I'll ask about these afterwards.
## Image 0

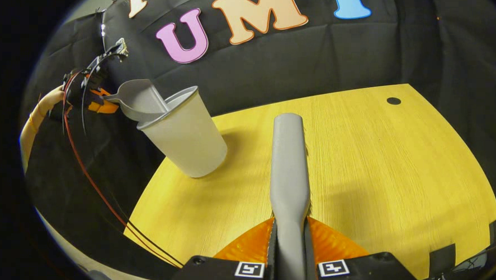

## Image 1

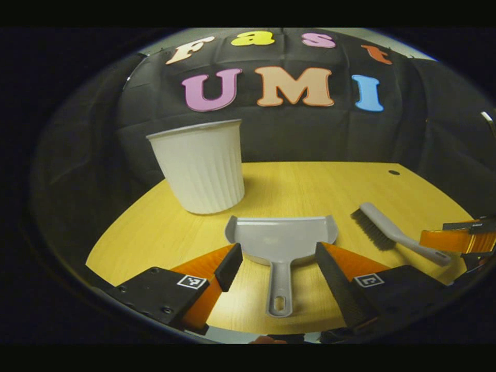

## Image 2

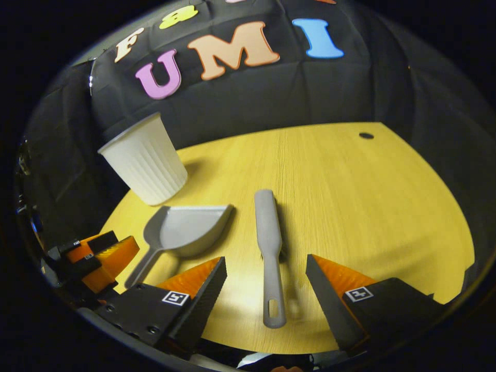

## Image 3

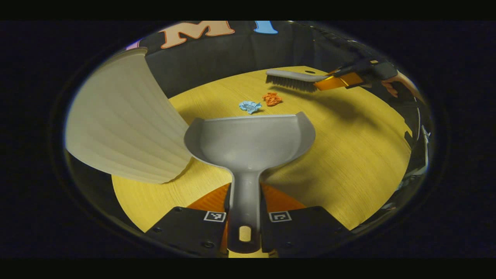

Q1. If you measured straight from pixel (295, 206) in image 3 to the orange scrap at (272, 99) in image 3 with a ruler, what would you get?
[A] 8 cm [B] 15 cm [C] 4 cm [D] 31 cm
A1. [D] 31 cm

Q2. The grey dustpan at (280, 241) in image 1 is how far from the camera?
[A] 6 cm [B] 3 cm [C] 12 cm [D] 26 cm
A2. [D] 26 cm

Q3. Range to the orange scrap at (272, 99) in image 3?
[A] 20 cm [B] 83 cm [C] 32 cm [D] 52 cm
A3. [C] 32 cm

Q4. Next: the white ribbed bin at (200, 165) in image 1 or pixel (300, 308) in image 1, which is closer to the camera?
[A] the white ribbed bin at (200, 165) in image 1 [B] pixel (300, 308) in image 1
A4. [B] pixel (300, 308) in image 1

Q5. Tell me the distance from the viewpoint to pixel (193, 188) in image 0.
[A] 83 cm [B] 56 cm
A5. [B] 56 cm

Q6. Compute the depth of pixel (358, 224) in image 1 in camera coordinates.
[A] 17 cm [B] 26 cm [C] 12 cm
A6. [B] 26 cm

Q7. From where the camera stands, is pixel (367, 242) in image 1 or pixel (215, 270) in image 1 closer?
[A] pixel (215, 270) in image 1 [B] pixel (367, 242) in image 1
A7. [A] pixel (215, 270) in image 1

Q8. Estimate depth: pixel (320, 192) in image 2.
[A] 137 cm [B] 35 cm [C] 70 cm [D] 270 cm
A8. [B] 35 cm

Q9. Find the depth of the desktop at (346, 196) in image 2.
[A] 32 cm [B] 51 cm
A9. [A] 32 cm

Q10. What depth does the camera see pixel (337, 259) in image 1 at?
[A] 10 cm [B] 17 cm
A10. [A] 10 cm

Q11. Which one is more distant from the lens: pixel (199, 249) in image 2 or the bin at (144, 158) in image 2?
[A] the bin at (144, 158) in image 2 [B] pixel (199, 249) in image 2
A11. [A] the bin at (144, 158) in image 2

